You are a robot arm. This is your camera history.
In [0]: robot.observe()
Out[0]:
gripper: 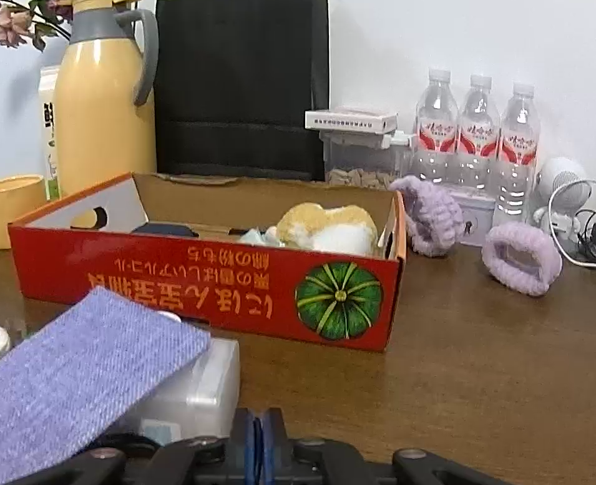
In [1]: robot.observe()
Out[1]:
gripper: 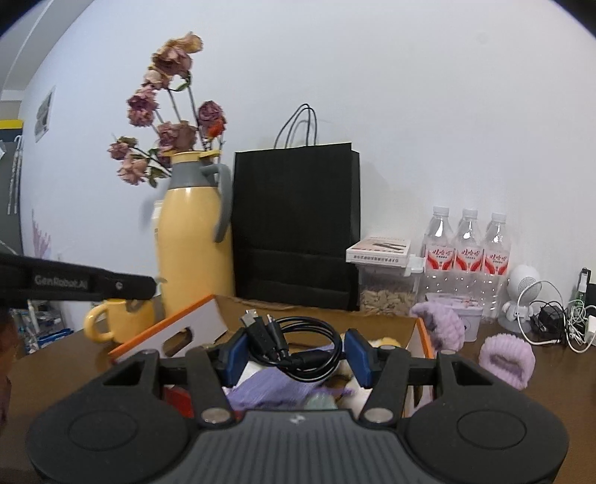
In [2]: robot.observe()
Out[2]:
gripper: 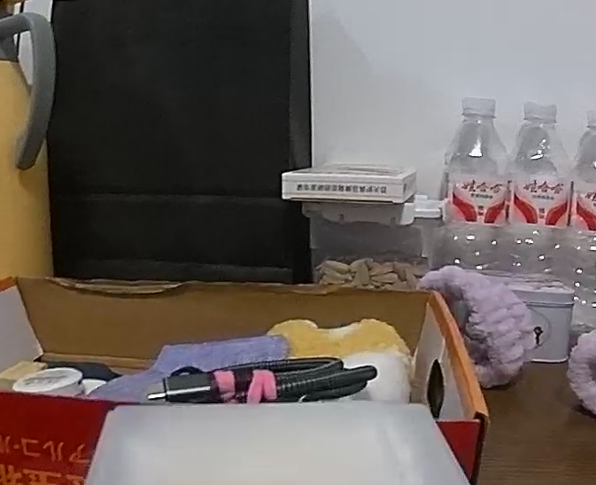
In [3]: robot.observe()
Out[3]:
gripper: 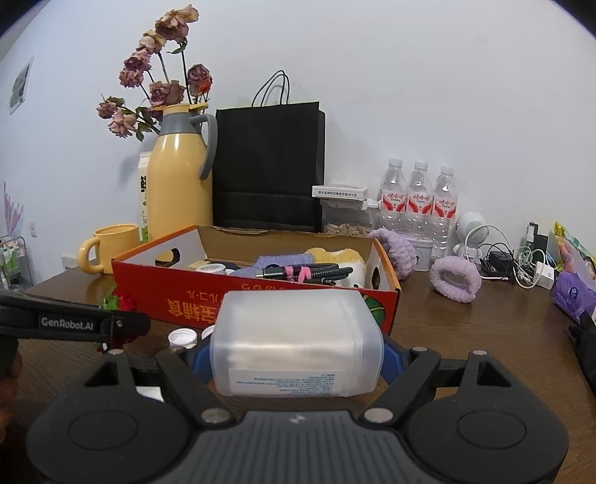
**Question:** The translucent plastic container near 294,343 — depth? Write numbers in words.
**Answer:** eleven centimetres

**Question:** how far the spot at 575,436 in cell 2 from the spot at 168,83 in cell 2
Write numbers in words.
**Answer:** forty-five centimetres

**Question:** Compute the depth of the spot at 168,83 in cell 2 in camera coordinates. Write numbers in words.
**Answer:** fifty-nine centimetres

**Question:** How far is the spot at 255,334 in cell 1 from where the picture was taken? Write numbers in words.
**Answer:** thirteen centimetres

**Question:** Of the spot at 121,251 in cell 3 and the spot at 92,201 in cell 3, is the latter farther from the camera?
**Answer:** yep

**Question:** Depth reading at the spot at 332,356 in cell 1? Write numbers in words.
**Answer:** fourteen centimetres

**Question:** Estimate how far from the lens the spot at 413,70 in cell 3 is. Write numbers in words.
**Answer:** fifty-one centimetres

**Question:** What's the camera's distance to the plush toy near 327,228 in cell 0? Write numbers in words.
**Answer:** forty-three centimetres

